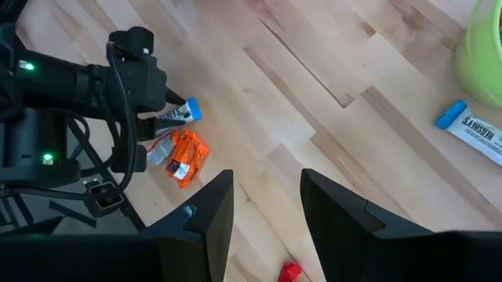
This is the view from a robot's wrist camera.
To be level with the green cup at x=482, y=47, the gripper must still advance 10.5 cm.
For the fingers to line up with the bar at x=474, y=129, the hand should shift 22.3 cm right.
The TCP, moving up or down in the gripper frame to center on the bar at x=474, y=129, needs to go 2.6 cm down.
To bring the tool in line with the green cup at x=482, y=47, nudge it right.
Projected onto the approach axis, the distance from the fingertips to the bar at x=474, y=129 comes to 15.3 cm.
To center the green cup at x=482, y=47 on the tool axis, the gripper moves 16.4 cm right and 5.4 cm up.
